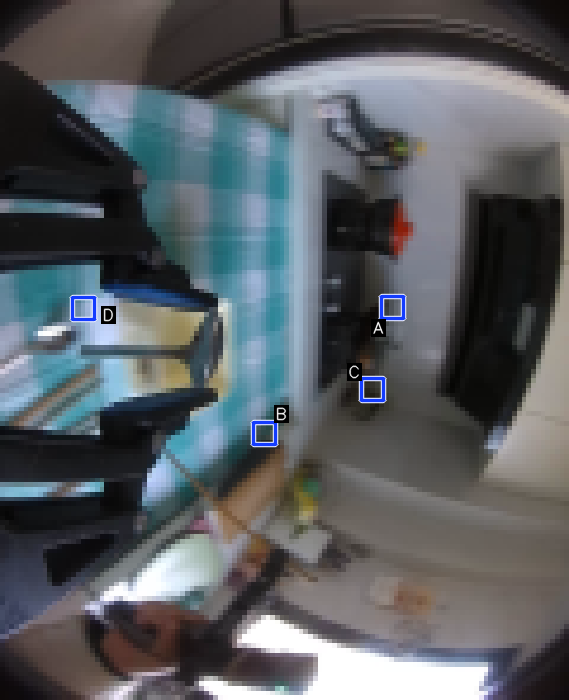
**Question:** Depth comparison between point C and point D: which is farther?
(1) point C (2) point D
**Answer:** (1)

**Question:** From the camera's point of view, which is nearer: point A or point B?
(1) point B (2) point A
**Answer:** (1)

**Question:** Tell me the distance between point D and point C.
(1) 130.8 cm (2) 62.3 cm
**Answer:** (1)

